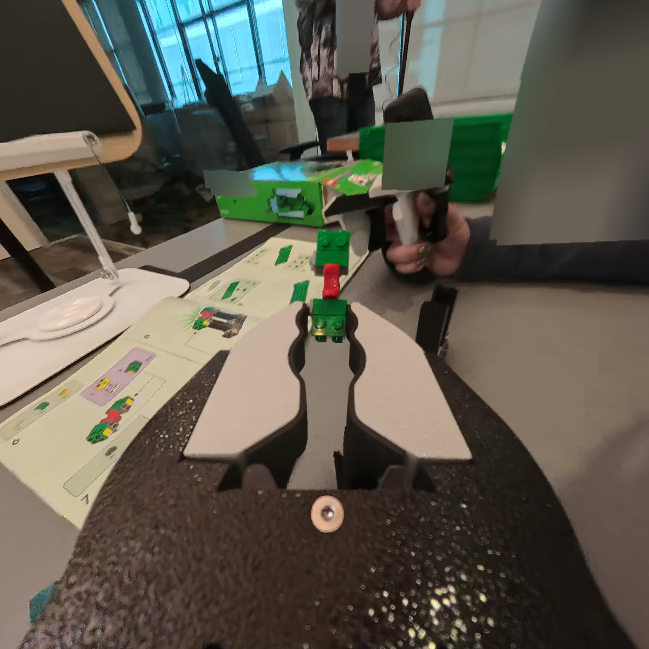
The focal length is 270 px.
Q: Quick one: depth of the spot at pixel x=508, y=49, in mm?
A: Approx. 2816 mm
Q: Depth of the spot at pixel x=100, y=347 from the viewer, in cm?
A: Approx. 27.9 cm
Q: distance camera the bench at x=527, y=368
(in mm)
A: Approx. 208 mm
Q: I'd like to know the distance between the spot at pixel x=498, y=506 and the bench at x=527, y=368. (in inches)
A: Approx. 7.7 in
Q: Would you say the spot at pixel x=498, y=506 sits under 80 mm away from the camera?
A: Yes
